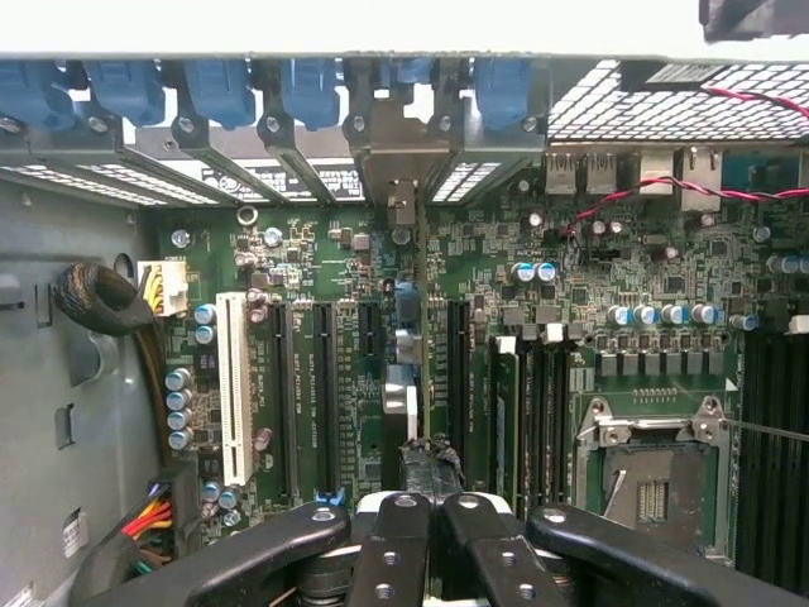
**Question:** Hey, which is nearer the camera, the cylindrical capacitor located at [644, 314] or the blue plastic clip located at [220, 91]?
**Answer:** The blue plastic clip sits closer.

